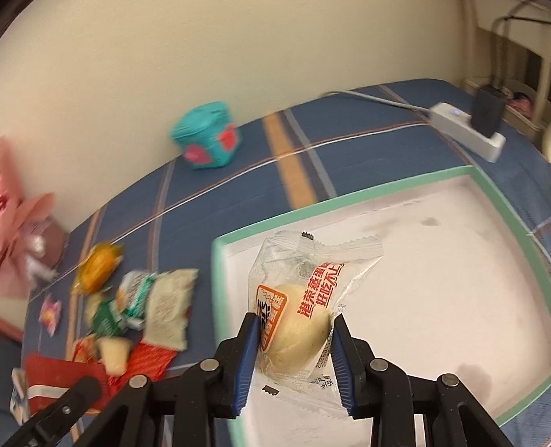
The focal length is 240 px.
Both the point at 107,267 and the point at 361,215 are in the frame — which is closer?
the point at 361,215

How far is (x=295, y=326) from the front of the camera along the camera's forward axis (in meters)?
0.097

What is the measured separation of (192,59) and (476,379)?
1.769ft

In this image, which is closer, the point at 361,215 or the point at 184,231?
the point at 361,215

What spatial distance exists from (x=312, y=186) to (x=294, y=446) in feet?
0.853

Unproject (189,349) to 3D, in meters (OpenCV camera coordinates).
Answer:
(-0.087, 0.120, 0.205)

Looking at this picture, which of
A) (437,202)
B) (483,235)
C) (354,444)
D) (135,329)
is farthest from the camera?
(135,329)

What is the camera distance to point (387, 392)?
5.4 cm

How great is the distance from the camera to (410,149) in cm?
27.0

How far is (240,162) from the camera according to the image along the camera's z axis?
34.8 centimetres

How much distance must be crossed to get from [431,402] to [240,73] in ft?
1.506

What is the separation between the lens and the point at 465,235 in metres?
0.183

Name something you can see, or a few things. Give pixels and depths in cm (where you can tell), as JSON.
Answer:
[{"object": "white power strip", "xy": [467, 131], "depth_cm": 23.6}, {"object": "clear-wrapped steamed cake", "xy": [302, 310]}, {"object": "pink bouquet", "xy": [1, 213]}]

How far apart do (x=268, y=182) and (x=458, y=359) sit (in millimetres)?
276

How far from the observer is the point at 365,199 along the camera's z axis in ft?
0.724

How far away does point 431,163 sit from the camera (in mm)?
248

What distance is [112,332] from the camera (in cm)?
19.7

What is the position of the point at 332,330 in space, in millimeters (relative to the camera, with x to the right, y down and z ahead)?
(25, 46, 96)
